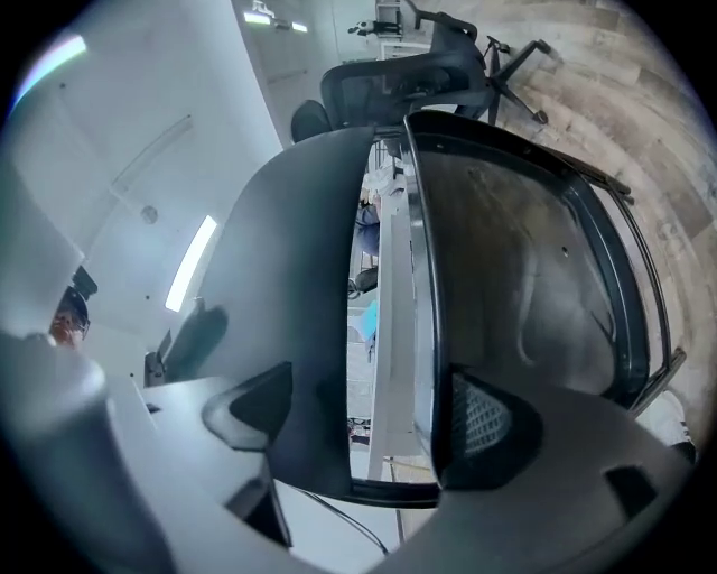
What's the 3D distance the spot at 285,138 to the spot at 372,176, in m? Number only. 1.71
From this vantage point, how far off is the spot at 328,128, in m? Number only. 0.52
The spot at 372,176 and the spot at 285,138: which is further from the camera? spot at 285,138
